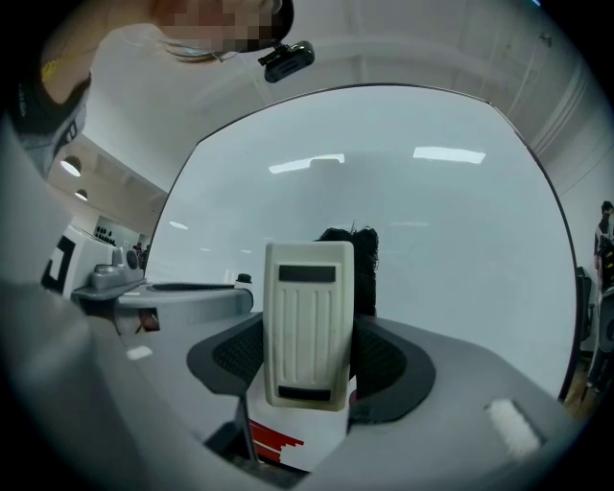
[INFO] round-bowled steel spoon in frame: no
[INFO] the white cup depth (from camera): no white cup visible
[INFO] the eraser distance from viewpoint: 7 cm
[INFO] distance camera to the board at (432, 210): 15 cm
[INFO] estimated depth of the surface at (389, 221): 17 cm
